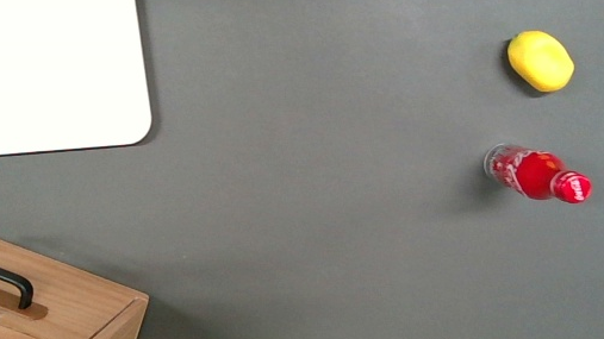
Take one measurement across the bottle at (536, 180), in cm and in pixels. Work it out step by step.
Real size: about 5.2 cm
Endpoints: (532, 198), (543, 151)
Size in the image = sqrt((543 - 532)^2 + (198 - 151)^2) = 48 px
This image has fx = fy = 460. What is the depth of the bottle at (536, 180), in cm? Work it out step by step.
Distance = focal length * real size / size in the image = 460 * 5.2 / 48 = 49.8 cm
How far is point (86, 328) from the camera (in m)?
0.51
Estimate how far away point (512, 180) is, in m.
0.50
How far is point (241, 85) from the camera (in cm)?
58.3
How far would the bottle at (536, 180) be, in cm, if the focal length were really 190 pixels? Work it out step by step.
Distance = focal length * real size / size in the image = 190 * 5.2 / 48 = 20.6 cm
